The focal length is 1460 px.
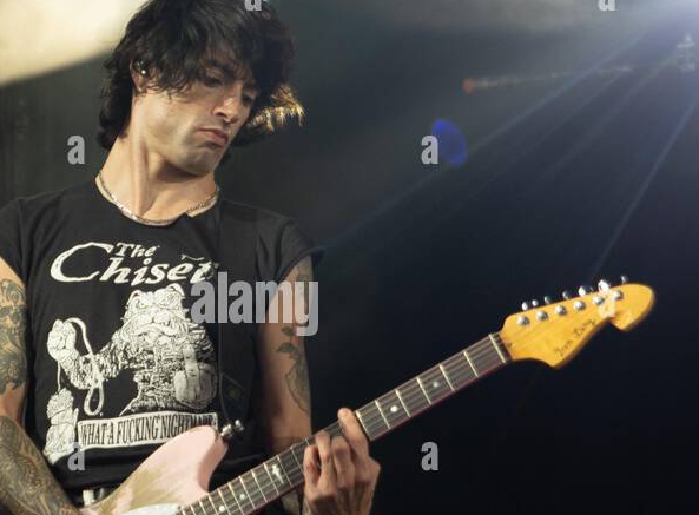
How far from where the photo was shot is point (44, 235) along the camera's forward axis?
11.4ft

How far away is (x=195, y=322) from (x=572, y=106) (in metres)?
2.63

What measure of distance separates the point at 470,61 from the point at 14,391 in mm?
2765

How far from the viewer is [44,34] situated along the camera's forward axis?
513 cm

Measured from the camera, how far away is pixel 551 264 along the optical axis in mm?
5585

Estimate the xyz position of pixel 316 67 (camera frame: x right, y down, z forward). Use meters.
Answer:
(-0.13, -0.71, 5.52)

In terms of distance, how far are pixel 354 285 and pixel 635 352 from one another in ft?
3.56

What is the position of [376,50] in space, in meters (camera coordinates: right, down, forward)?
(0.10, -0.78, 5.56)

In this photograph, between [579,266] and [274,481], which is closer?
[274,481]

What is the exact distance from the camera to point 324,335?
5522mm

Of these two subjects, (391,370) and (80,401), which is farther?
(391,370)

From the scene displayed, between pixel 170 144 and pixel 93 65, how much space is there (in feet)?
5.24

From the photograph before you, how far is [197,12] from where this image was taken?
3785 millimetres

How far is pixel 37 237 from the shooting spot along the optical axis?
11.4ft

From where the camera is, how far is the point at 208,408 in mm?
3347

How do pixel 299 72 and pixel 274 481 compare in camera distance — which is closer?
pixel 274 481

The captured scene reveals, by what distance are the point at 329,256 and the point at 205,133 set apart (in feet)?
6.45

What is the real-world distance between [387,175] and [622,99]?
0.92 metres

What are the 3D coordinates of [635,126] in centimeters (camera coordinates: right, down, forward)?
(106, -48, 555)

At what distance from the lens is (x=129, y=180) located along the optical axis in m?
3.63

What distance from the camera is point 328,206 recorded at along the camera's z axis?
5576 mm
